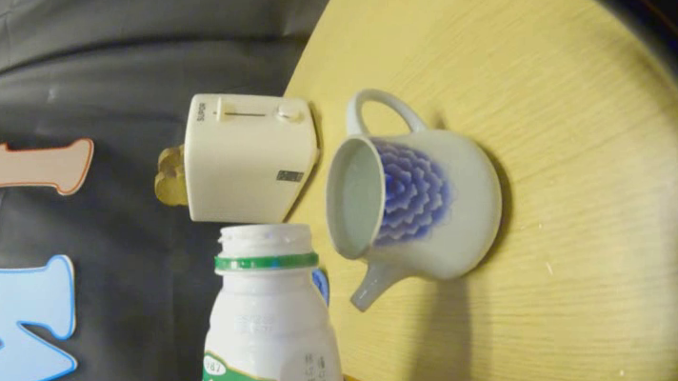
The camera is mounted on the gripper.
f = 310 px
Query: Tell me how far into the scene the toaster at (246, 155) sits, measured from the camera. Reply in plain English.
Result: Around 15 inches.
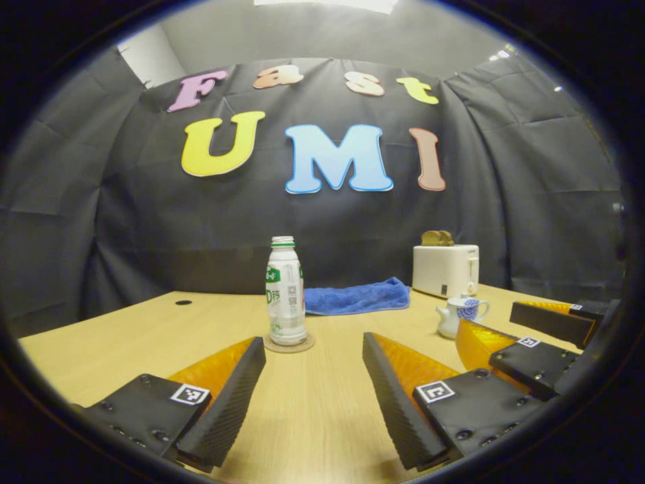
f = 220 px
Query: Tell me how far into the scene the folded blue towel at (355, 296) sits, measured from the camera. Reply in plain English.
Result: Around 23 inches.
